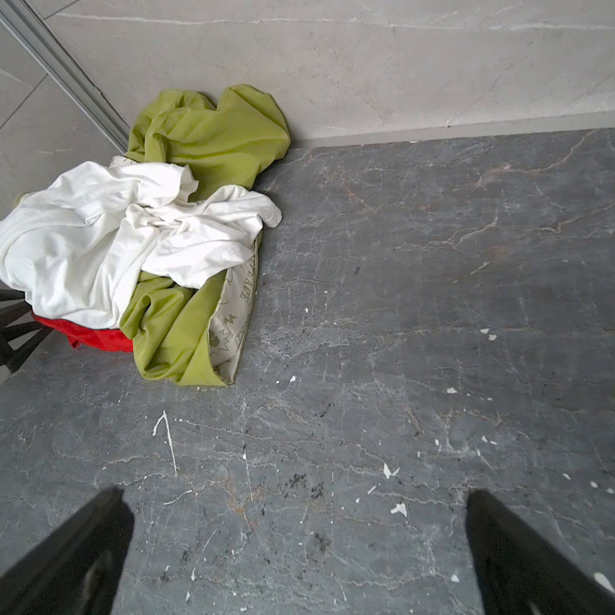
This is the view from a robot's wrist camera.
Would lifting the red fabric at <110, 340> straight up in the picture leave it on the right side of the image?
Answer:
no
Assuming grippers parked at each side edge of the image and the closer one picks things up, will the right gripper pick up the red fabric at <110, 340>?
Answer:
no
